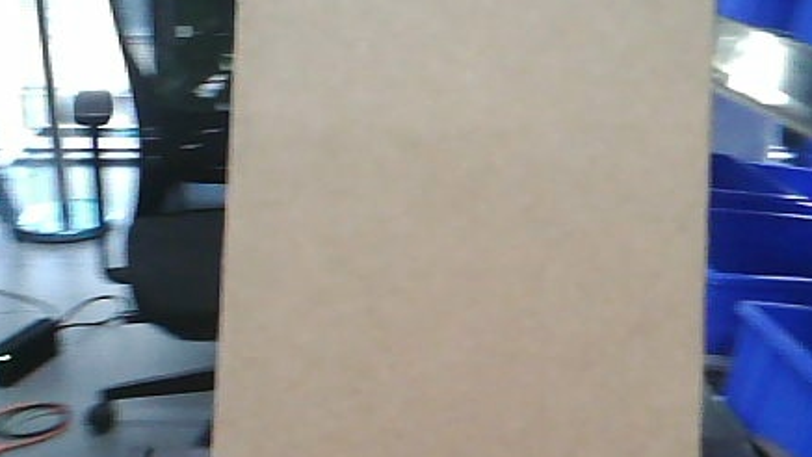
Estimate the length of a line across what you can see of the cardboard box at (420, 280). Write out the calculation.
Physical size ≈ 4.6 cm
Opposite edges: (223, 274), (703, 290)
Size in pixels = √((703 - 223)² + (290 - 274)²) = 480 px
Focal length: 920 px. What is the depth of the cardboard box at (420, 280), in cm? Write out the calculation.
Distance = focal length · physical size / size in pixels = 920 · 4.6 / 480 = 8.8 cm
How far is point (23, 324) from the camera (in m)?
2.184
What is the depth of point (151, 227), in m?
1.669
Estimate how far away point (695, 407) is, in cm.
8.8
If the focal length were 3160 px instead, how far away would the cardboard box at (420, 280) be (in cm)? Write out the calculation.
Distance = focal length · physical size / size in pixels = 3160 · 4.6 / 480 = 30.3 cm
